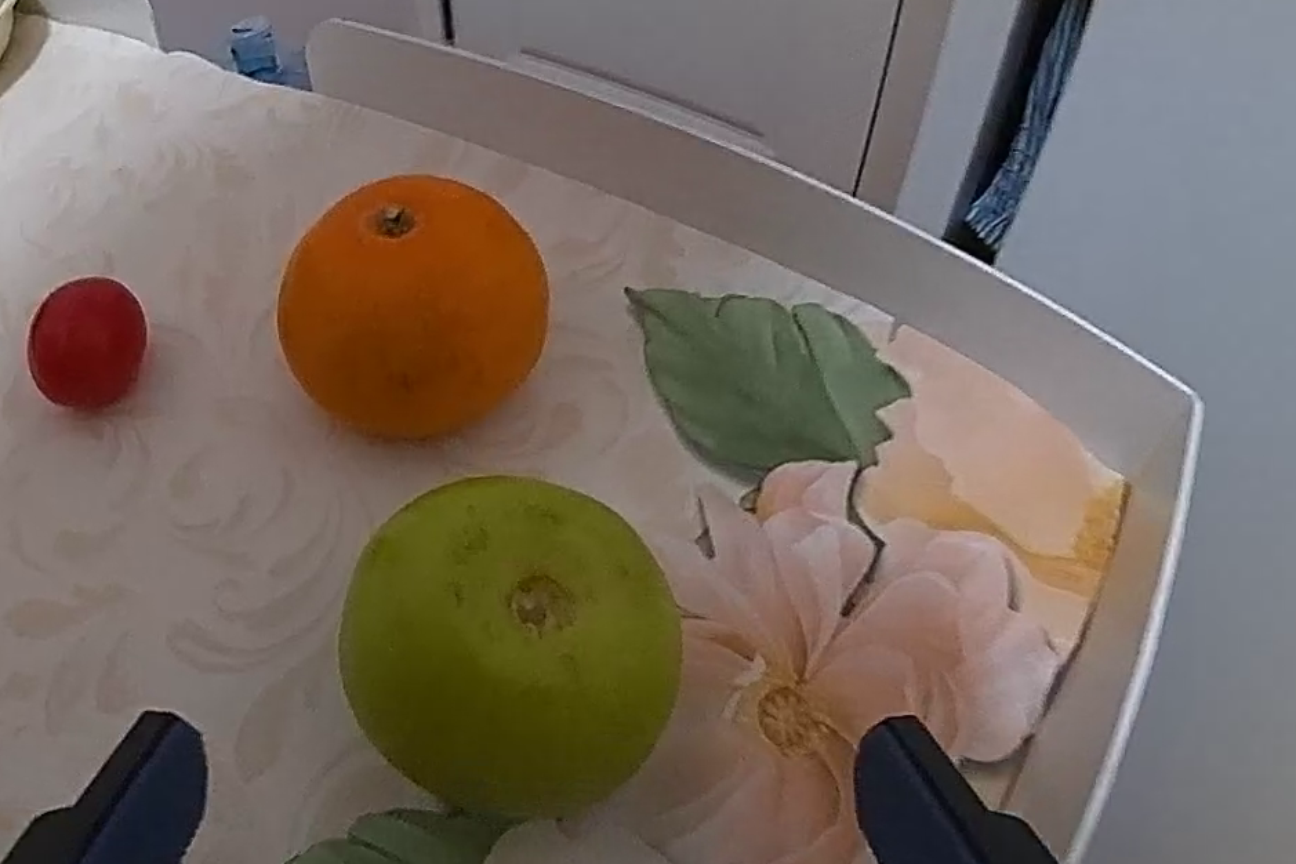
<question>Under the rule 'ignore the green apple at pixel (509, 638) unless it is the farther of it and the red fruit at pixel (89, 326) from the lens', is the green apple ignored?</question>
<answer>Yes</answer>
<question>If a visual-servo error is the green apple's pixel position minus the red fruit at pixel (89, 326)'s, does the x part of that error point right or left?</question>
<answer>Right</answer>
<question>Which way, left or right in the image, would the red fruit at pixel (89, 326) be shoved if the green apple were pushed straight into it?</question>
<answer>Left</answer>
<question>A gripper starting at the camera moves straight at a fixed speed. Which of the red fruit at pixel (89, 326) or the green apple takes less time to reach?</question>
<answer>The green apple</answer>
